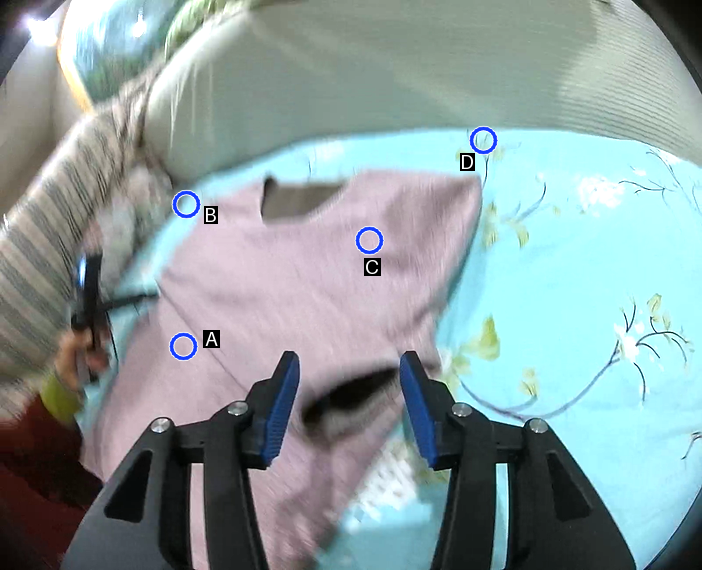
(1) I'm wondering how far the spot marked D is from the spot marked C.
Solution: 224 millimeters
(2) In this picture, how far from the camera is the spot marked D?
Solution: 293 millimeters
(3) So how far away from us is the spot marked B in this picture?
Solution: 588 millimeters
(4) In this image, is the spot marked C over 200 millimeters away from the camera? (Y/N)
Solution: Y
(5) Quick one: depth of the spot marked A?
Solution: 293 millimeters
